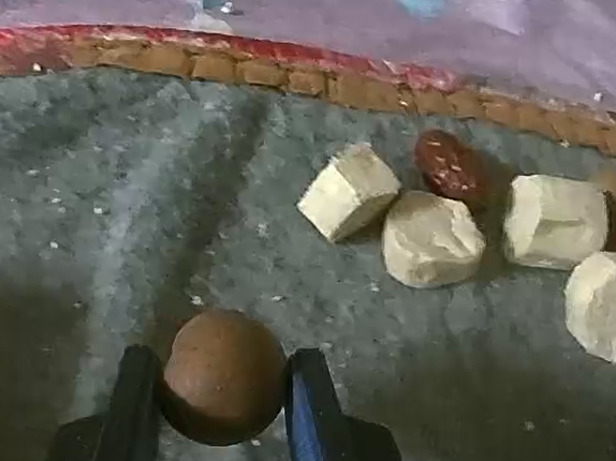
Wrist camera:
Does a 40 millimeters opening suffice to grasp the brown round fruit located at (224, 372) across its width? Yes.
